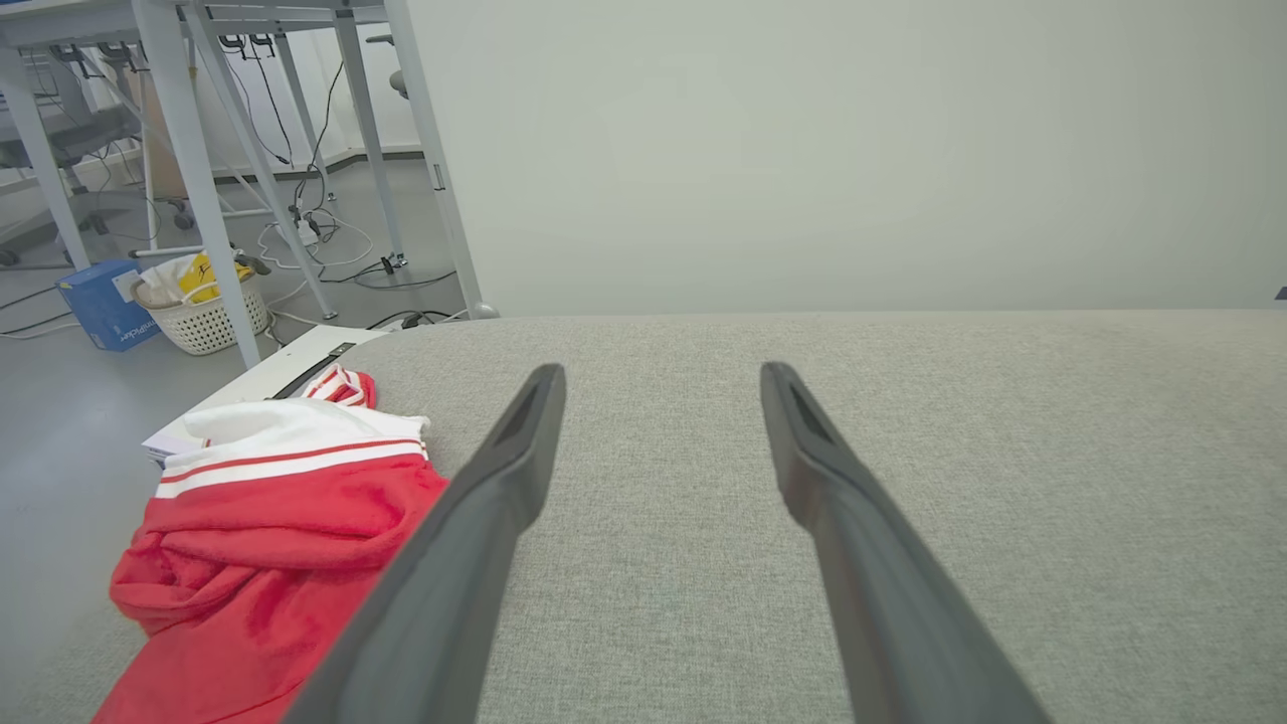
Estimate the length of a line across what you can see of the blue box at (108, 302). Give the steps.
True span ≈ 21.7 cm
Opposite edges: (94, 266), (127, 348)
Apparent span = sqrt((127 - 94)^2 + (348 - 266)^2) = 88 px
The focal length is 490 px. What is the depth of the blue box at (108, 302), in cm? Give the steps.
Depth = focal length * true span / apparent span = 490 * 21.7 / 88 = 120.8 cm
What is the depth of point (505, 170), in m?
0.649
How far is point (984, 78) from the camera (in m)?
0.524
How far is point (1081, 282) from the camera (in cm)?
63.5
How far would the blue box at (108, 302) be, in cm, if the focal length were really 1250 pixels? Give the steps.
Depth = focal length * true span / apparent span = 1250 * 21.7 / 88 = 308.2 cm
